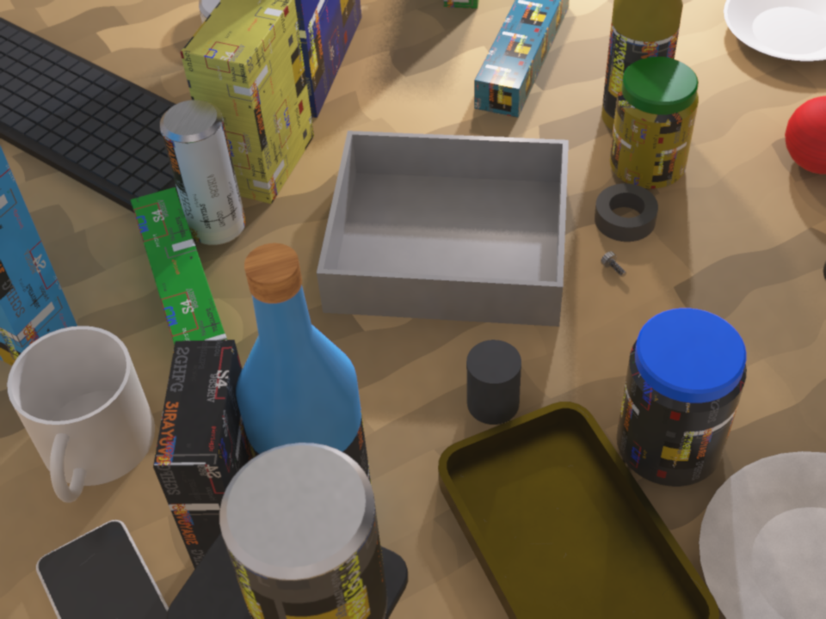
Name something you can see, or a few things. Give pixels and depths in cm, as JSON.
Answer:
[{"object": "jar", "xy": [681, 396], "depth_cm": 78.8}, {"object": "mug", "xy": [75, 390], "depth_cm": 94.3}]

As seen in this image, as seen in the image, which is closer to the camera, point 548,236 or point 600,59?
point 548,236

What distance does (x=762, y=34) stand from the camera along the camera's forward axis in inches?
47.77

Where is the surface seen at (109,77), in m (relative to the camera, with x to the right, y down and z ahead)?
(-0.315, -0.240, 1.194)

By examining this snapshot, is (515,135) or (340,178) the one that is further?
(515,135)

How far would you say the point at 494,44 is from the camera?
116.9 centimetres

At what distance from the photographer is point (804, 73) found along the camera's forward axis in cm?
117.7

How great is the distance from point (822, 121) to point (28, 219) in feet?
2.259

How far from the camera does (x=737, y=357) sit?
2.617 ft

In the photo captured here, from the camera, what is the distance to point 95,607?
2.705 feet

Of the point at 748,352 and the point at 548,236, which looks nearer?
the point at 748,352

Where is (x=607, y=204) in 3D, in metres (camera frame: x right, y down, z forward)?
(0.176, -0.096, 1.044)

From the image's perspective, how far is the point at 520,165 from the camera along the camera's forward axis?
1.076 metres

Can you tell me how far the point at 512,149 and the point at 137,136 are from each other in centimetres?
37.1

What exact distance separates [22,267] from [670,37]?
1.960ft

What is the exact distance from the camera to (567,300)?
99.8cm

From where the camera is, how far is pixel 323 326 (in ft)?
3.253

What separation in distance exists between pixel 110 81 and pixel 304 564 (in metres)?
0.797
